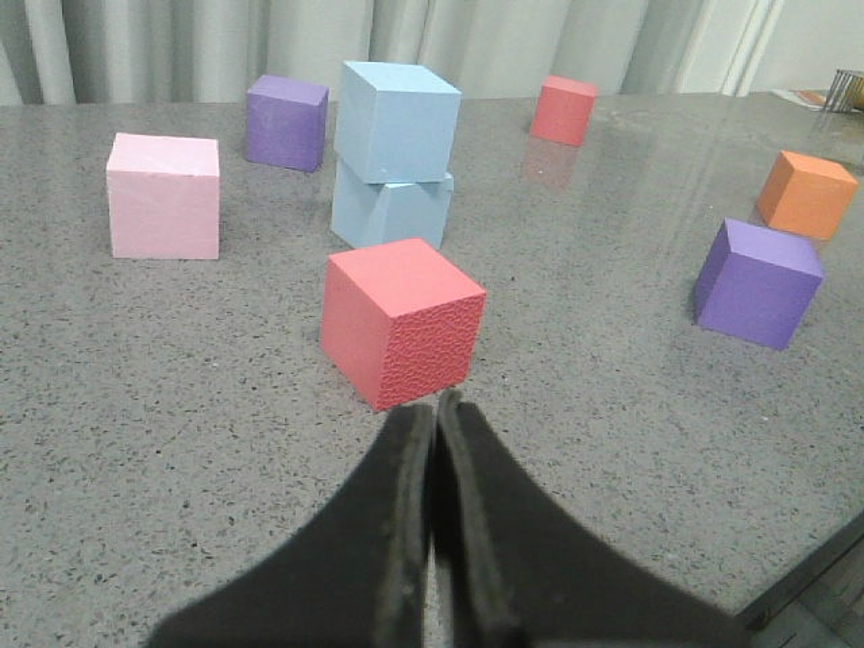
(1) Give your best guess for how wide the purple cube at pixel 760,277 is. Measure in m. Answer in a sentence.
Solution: Side to side, the width of the purple cube at pixel 760,277 is about 0.075 m.
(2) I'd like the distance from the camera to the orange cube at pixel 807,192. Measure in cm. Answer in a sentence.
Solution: Seen from the camera, the orange cube at pixel 807,192 lies at a depth of 63.8 cm.
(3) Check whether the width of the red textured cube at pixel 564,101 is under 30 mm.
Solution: nope
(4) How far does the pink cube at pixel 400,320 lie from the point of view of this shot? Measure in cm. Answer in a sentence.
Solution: From the lens, the pink cube at pixel 400,320 is about 31.1 cm away.
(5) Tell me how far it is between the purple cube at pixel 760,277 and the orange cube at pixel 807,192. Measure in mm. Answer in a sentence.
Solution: A straight line from the purple cube at pixel 760,277 to the orange cube at pixel 807,192 would be 260 mm long.
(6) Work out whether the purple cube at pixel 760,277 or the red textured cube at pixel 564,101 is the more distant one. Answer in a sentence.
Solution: Of the purple cube at pixel 760,277 and the red textured cube at pixel 564,101, the more distant from the viewpoint is the red textured cube.
